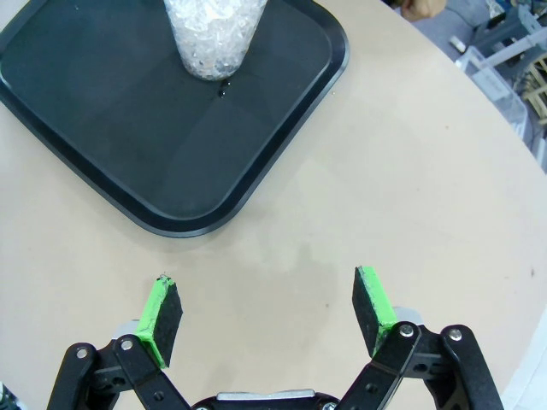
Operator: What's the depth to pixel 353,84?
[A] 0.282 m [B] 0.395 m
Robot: A
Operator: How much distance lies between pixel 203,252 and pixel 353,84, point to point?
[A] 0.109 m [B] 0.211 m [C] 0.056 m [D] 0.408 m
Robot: B
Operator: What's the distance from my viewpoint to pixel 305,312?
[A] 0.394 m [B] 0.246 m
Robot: B
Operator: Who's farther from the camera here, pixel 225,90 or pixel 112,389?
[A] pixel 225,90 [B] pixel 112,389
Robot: A
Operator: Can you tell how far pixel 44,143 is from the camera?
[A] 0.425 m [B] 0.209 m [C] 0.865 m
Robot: B
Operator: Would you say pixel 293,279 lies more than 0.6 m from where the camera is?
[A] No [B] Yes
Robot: A
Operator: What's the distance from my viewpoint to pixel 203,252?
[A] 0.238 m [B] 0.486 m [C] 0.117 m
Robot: A
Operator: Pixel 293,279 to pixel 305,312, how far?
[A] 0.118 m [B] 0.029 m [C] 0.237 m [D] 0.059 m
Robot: B
